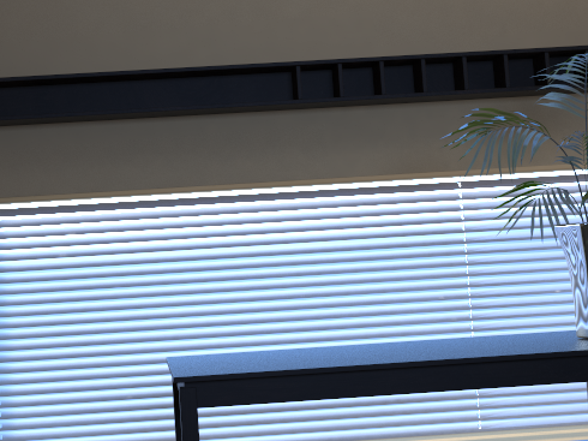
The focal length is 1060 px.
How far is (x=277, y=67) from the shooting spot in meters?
5.37

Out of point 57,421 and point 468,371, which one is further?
point 57,421

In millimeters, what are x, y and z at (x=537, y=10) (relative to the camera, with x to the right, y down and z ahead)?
(1268, -1106, 5751)

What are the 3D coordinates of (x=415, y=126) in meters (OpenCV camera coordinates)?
(0.63, -0.49, 5.62)

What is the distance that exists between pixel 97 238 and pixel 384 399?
5.86 feet

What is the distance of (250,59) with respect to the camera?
551 centimetres

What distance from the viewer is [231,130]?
5.48 meters

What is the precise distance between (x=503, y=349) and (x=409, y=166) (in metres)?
1.68

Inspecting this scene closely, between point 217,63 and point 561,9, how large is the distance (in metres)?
1.84

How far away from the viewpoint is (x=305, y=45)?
556cm

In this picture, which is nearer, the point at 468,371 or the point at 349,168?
the point at 468,371

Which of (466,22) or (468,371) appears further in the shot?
(466,22)

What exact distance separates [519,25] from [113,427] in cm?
302

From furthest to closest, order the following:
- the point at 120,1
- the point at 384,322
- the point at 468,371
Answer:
1. the point at 384,322
2. the point at 120,1
3. the point at 468,371

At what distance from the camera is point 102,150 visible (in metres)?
5.37

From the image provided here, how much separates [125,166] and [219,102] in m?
0.58

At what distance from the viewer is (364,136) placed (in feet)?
18.3

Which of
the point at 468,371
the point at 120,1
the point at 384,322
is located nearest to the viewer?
the point at 468,371

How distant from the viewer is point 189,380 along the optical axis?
371 cm

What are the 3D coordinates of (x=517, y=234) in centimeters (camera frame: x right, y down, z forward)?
(123, 8, 606)

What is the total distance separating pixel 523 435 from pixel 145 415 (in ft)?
6.53

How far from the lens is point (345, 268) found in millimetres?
5890

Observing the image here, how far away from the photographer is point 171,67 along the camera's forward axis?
5.45 m
